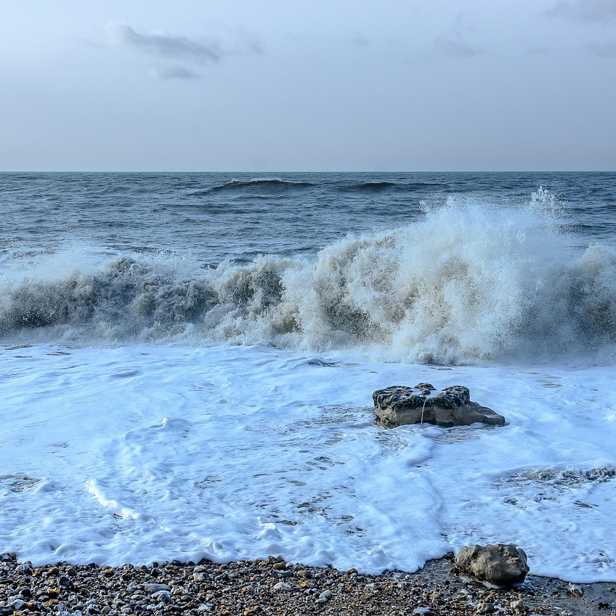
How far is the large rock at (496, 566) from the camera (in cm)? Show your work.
Edges: (456, 565), (528, 566)
Real span ~ 31.4 cm
Span in pixels = sqrt((528 - 456)**2 + (566 - 565)**2) = 72 px
Focal length ~ 650 px
Distance = focal length * real span / span in pixels = 650 * 31.4 / 72 = 283.5 cm
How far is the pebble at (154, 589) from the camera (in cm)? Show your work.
Edges: (142, 588), (170, 588)
Real span ~ 12.0 cm
Span in pixels = 170 - 142 = 28 px
Distance = focal length * real span / span in pixels = 650 * 12.0 / 28 = 278.6 cm
